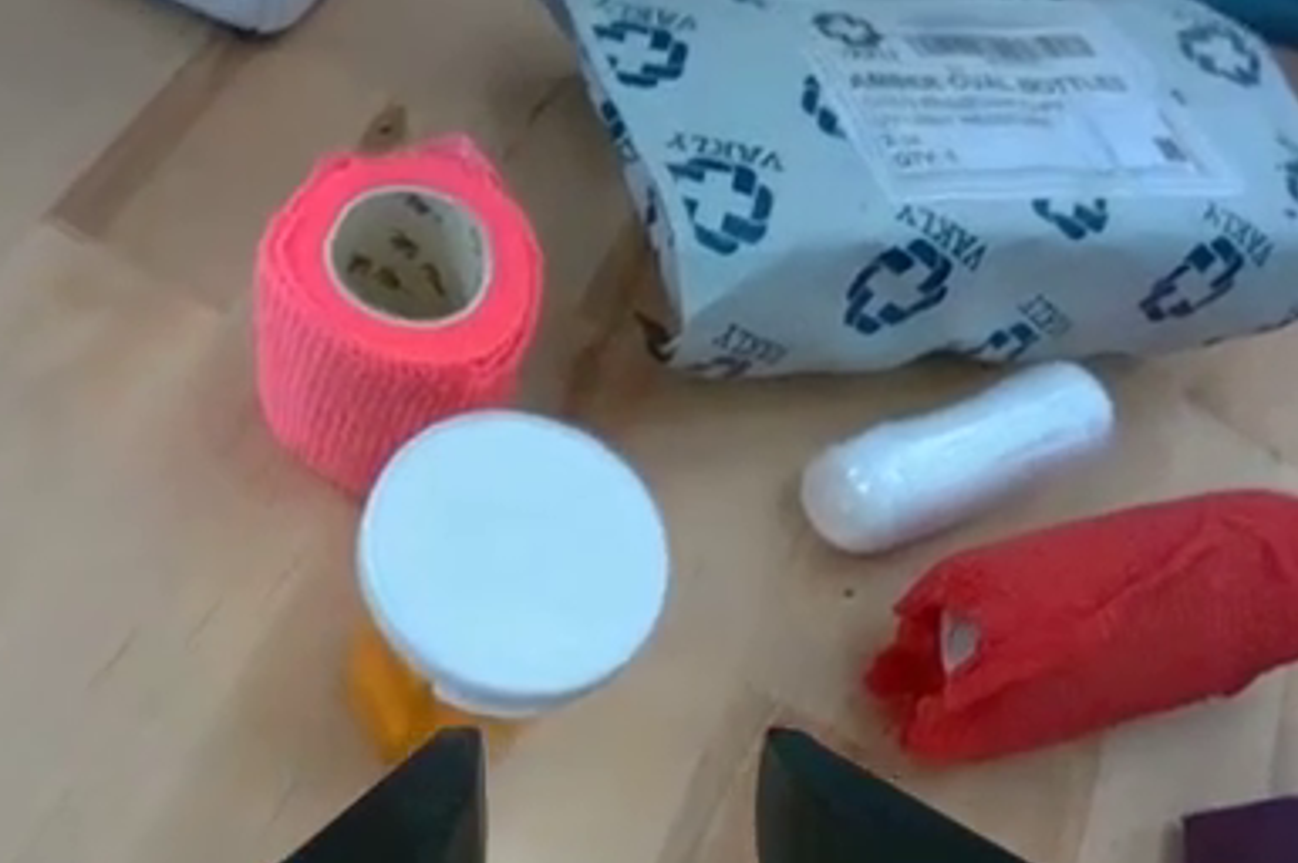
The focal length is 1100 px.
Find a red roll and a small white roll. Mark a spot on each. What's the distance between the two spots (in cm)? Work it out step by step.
Red roll: pixel (1114, 621), depth ≈ 22.7 cm
Small white roll: pixel (955, 460), depth ≈ 24.8 cm
Offset across the image ≈ 4.4 cm
Depth offset = 24.8 − 22.7 = 2.1 cm
Distance = √(offset across the image² + depth offset²) = √(4.4² + 2.1²) = 4.9 cm
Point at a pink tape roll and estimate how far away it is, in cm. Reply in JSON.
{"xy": [399, 308], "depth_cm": 20.4}
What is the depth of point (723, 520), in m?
0.256
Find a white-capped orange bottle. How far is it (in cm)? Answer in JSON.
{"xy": [510, 557], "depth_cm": 15.7}
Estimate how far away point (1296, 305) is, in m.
0.283
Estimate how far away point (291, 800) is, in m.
0.210
